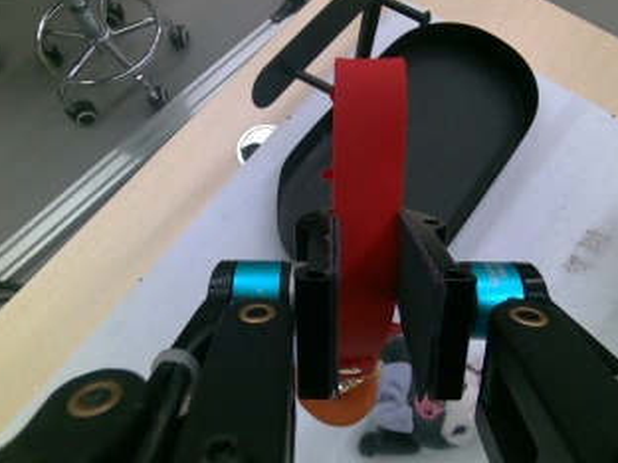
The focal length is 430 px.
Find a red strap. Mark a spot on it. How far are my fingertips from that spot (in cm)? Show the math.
Where the fingertips would meet: pixel (361, 254), depth: about 11.4 cm
Red strap: pixel (369, 92), depth: about 9.4 cm
Forward = object depth - fingertip depth = 9.4 - 11.4 = -2.0 cm
Right of the fingertips: about 0.0 cm
Down from the fingertips: about -3.7 cm
Total distance = sqrt(forward^2 + right^2 + down^2) = sqrt((-2.0)^2 + 0.0^2 + (-3.7)^2) = 4.2 cm
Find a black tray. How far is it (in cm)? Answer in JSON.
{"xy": [472, 86], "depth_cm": 43.6}
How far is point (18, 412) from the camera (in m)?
0.343
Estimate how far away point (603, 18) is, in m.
1.320
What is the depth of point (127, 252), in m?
0.394
